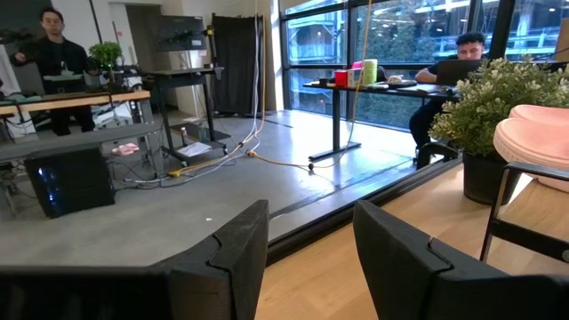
(1) Is 'go left' good advice for getting the gripper to the potted plant at pixel (507, 84), judging by the camera view?
a: no
b: yes
Solution: a
(2) From the camera's view, which way would the potted plant at pixel (507, 84) have to be slid to move it away from the gripper, left or right?
a: right
b: left
Solution: a
